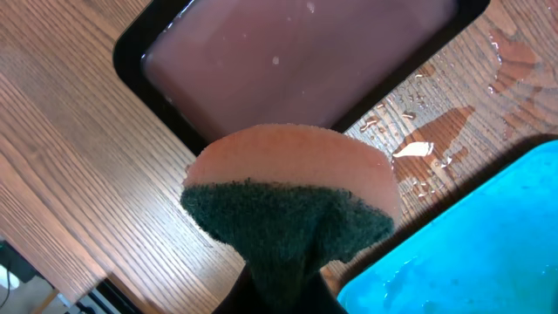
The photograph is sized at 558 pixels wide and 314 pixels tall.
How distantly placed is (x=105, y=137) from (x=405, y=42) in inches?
12.16

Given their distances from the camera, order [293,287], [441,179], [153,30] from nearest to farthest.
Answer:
[293,287]
[153,30]
[441,179]

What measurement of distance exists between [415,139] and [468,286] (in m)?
0.172

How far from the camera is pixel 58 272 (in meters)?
0.323

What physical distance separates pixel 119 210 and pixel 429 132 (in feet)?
1.090

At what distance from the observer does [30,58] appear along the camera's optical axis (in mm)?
279

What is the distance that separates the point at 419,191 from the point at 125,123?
30.9cm

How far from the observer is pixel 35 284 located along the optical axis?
0.325 meters

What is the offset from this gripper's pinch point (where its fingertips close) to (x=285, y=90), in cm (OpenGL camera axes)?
(0.6, 9.8, -17.4)

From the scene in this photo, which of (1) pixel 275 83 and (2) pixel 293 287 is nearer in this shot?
(2) pixel 293 287

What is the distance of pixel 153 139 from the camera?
0.290 meters

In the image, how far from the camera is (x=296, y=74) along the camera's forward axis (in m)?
0.266

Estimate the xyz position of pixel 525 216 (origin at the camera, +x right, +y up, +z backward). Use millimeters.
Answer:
(248, -59, -284)

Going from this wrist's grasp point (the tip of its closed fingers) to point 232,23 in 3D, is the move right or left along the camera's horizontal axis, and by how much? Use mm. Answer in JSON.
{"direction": "left", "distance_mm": 43}

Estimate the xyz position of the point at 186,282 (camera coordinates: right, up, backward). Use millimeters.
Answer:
(-106, -140, -319)

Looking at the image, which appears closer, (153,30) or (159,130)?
(153,30)

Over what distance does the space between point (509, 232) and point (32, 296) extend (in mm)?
530

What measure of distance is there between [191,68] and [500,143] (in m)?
0.308

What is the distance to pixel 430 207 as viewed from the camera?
29.0 centimetres

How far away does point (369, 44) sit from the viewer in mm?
258

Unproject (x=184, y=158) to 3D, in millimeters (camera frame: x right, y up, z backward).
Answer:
(-99, 0, -292)

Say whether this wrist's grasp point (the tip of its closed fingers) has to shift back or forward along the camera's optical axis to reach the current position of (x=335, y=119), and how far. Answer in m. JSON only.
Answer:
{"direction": "forward", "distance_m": 0.177}

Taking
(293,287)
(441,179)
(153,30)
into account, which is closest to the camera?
(293,287)

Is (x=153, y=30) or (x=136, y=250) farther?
(x=136, y=250)

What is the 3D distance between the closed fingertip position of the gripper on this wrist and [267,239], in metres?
0.033

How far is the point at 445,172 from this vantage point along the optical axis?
0.282 metres

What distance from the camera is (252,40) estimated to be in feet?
0.860
